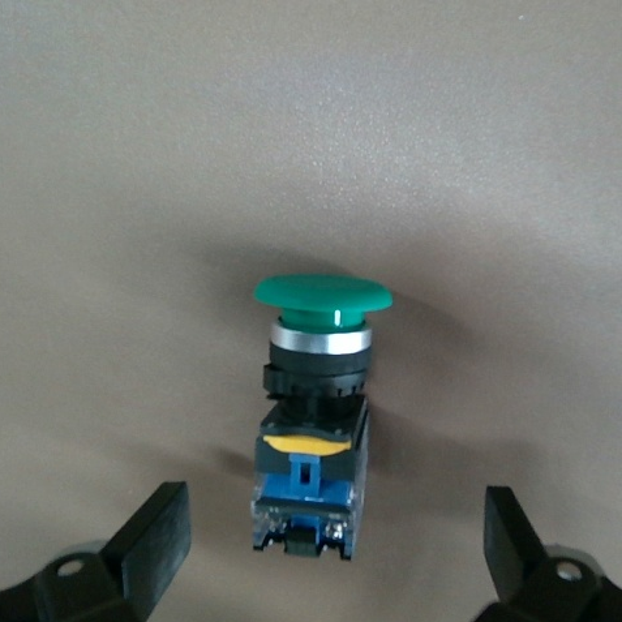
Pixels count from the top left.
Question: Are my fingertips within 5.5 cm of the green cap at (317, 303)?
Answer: no

